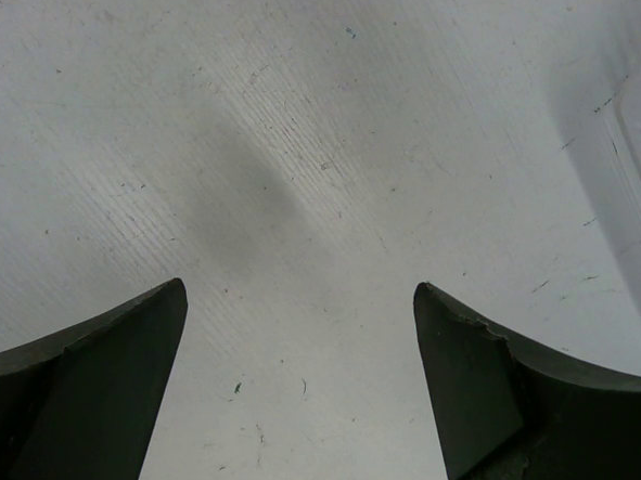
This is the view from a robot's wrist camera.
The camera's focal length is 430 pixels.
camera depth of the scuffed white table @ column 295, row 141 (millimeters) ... 252
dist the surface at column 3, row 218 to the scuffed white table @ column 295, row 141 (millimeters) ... 167
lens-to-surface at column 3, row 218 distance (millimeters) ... 229
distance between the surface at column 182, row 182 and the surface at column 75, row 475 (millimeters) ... 183
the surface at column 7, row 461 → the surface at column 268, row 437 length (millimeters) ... 256
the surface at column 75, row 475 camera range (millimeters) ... 81
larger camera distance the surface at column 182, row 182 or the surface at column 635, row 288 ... surface at column 635, row 288
